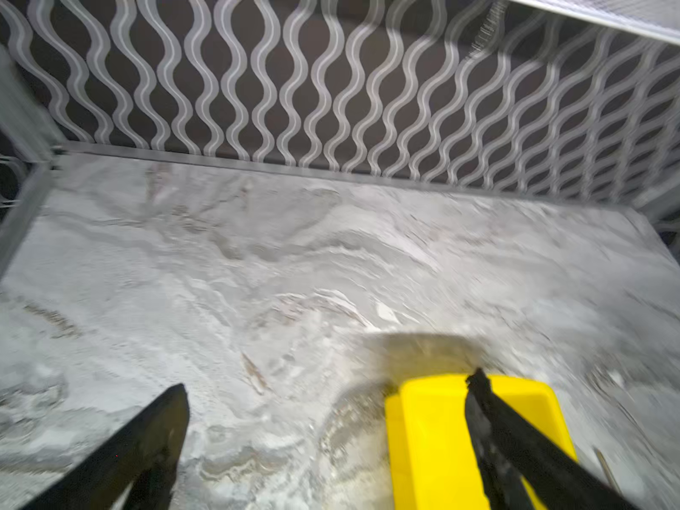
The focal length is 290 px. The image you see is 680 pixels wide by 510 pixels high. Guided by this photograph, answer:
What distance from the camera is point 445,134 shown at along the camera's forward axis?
1.570ft

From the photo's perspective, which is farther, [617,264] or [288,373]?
[617,264]

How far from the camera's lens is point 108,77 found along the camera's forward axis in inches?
14.79

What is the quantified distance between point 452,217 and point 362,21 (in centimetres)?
32.3

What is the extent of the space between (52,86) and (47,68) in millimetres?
24

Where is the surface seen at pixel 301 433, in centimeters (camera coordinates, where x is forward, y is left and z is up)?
(31.5, 4.3, -18.1)

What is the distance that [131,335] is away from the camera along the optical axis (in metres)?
0.321

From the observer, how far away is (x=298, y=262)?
41.1cm

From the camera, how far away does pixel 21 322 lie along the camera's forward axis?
0.303m

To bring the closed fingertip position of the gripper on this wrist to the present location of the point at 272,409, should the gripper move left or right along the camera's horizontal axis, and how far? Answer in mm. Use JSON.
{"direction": "left", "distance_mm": 72}

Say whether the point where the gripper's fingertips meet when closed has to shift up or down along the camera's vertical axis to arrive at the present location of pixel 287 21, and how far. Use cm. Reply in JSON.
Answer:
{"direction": "up", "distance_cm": 32.0}

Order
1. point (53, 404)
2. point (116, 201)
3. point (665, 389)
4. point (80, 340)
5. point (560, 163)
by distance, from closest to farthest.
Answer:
point (53, 404) → point (80, 340) → point (116, 201) → point (665, 389) → point (560, 163)

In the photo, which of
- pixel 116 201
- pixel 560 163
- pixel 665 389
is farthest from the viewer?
pixel 560 163

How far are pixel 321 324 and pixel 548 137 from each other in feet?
1.585

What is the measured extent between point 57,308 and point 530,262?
0.682 meters

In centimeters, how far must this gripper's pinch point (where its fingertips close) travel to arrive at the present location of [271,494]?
26.4

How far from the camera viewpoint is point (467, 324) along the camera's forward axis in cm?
42.3

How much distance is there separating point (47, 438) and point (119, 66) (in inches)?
16.27

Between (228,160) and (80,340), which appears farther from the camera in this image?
(228,160)

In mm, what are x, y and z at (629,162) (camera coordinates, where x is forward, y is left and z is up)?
(543, -537, 161)

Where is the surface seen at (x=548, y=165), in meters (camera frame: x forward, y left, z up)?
(0.539, -0.388, 0.157)

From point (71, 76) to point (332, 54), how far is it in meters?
0.357

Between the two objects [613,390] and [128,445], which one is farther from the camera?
[613,390]

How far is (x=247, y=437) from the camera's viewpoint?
303mm

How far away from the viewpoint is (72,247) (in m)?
0.351

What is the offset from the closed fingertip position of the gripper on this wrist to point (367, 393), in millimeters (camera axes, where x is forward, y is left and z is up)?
(253, -36, -108)

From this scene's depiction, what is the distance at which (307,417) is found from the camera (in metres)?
0.324
